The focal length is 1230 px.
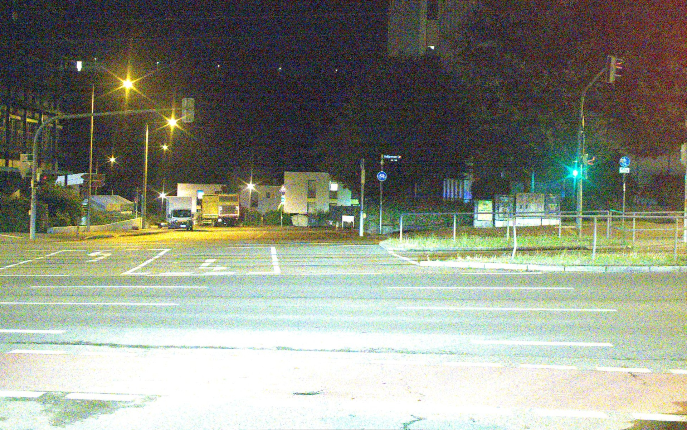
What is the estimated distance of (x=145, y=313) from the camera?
1597 cm

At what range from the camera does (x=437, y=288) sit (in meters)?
20.2

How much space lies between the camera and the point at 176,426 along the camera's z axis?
827 centimetres

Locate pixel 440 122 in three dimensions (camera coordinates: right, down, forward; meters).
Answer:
(4.66, -4.11, 57.51)

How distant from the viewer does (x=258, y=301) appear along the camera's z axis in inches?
708

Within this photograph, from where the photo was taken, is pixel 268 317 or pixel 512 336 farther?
pixel 268 317

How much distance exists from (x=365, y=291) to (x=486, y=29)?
118 feet

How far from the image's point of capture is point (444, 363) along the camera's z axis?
11.8 m

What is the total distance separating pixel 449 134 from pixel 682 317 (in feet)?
137

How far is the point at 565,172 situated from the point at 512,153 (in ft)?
8.70

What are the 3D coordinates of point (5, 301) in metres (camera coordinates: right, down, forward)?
(-4.84, 1.30, 17.66)

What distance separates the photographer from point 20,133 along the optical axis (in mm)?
67218

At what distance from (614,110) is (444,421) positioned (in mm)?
50084

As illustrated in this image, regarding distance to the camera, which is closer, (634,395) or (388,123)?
(634,395)

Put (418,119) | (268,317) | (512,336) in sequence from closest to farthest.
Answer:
1. (512,336)
2. (268,317)
3. (418,119)

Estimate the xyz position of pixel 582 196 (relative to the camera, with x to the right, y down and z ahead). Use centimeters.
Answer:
(1093, -64, 5556)

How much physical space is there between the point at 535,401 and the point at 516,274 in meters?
13.4

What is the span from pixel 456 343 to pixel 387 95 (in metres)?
46.3

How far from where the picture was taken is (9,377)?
10213 mm

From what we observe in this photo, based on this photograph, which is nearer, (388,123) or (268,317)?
(268,317)

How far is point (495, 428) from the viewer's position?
27.7 ft

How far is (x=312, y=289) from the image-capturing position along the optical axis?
2003 centimetres

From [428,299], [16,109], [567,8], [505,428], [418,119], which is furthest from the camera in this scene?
[16,109]
